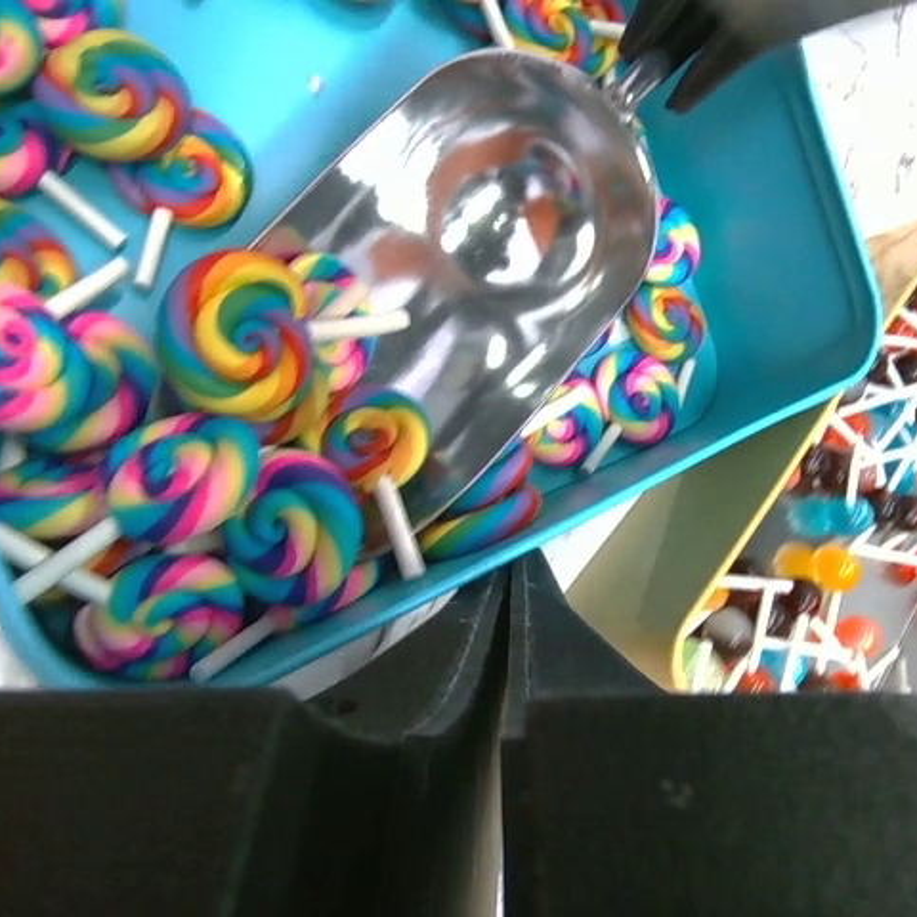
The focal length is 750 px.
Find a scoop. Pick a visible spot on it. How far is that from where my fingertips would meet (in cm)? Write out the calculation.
Where the fingertips would meet: at (506, 562), depth ≈ 14.9 cm
Scoop: at (491, 209), depth ≈ 15.0 cm
Ahead = object depth − fingertip depth = 15.0 − 14.9 = 0.1 cm
Right of the fingertips ≈ -0.3 cm
Down from the fingertips ≈ -7.1 cm
Total distance = √(ahead² + right² + down²) = √(0.1² + (-0.3)² + (-7.1)²) = 7.1 cm
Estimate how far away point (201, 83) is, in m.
0.156
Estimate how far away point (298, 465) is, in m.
0.128
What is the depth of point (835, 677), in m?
0.228
